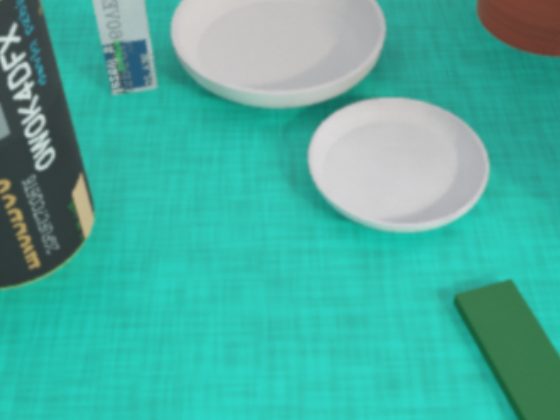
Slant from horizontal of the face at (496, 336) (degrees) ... 0
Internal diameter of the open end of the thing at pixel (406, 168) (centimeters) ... 7.0
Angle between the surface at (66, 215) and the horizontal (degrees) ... 90
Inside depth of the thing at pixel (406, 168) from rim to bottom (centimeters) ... 0.8
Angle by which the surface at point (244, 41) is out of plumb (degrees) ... 90
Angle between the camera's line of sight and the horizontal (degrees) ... 49
